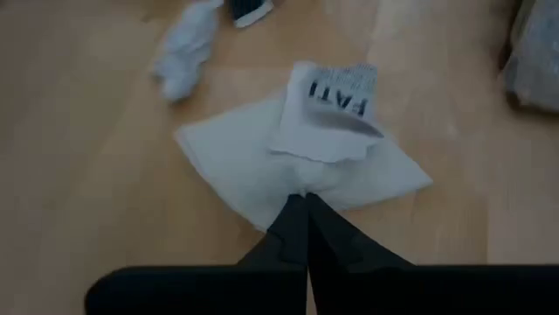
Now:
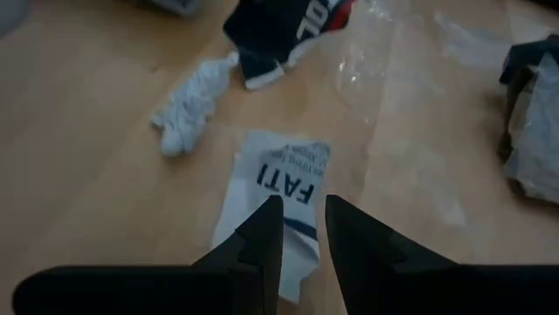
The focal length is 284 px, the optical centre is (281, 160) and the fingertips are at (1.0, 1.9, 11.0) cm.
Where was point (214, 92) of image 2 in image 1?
[204, 36]
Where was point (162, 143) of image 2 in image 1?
[165, 91]
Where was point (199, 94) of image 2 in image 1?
[190, 40]
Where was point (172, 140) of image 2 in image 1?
[172, 87]
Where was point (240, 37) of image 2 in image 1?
out of view
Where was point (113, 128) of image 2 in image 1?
[120, 82]
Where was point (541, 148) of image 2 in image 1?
[541, 55]
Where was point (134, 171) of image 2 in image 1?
[146, 118]
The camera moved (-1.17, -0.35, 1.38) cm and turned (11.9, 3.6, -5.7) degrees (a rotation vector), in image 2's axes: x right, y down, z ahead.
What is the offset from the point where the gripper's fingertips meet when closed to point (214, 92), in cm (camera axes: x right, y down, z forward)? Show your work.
Same point in image 1: (204, 36)
Lens distortion: small
Without the rotation = (204, 36) rotated by (-11.9, -3.6, 5.7) degrees = (200, 92)
Disparity in x = 200 − 214 = -14 px
Pixels from centre = 200 − 281 = -81 px
Depth = (focal length × move right − pixels from centre × move ahead) ÷ disparity = (284 × (-1.17) − (-81) × 1.38) ÷ (-14) = (-332.28 − (-111.78)) ÷ (-14) = -220.5 ÷ (-14) = 15.8 cm
Right of the camera = (x − centre x) × depth ÷ focal length = (214 − 281) × 15.8 ÷ 284 = -3.7 cm
Down from the camera = (y − centre y) × depth ÷ focal length = (92 − 160) × 15.8 ÷ 284 = -3.8 cm
From the fingertips = (right, down, depth) − fingertips = (-3.7, -3.8, 15.8) − (1.0, 1.9, 11.0) = (-4.7, -5.7, 4.8) cm
Is that point where the fingertips would close? no
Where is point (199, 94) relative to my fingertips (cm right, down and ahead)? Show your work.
Same point in image 1: (190, 40)
Lens distortion: small
Without the rotation = (190, 40) rotated by (-11.9, -3.6, 5.7) degrees = (186, 94)
Disparity in x = 186 − 199 = -13 px
Pixels from centre = 186 − 281 = -95 px
Depth = (focal length × move right − pixels from centre × move ahead) ÷ disparity = (284 × (-1.17) − (-95) × 1.38) ÷ (-13) = (-332.28 − (-131.1)) ÷ (-13) = -201.18 ÷ (-13) = 15.5 cm
Right of the camera = (x − centre x) × depth ÷ focal length = (199 − 281) × 15.5 ÷ 284 = -4.5 cm
Down from the camera = (y − centre y) × depth ÷ focal length = (94 − 160) × 15.5 ÷ 284 = -3.6 cm
From the fingertips = (right, down, depth) − fingertips = (-4.5, -3.6, 15.5) − (1.0, 1.9, 11.0) = (-5.5, -5.5, 4.5) cm
Is that point where the fingertips would close? no
